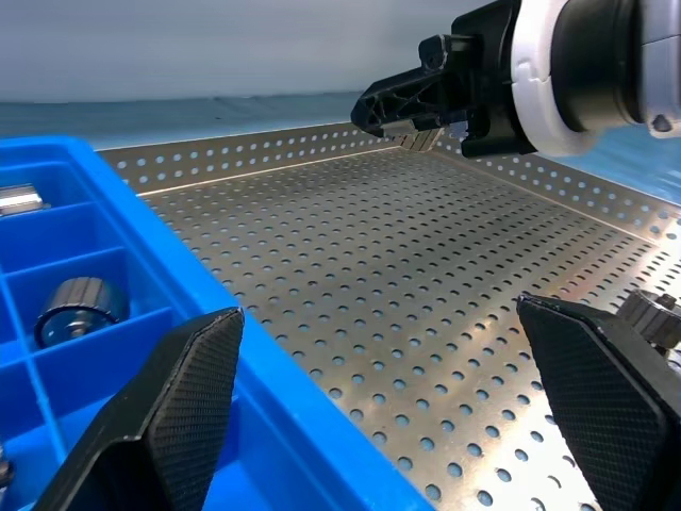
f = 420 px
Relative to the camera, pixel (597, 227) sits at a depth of 40.9 cm.
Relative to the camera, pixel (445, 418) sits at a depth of 20.5 cm.
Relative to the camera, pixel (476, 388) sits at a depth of 22.4 cm.
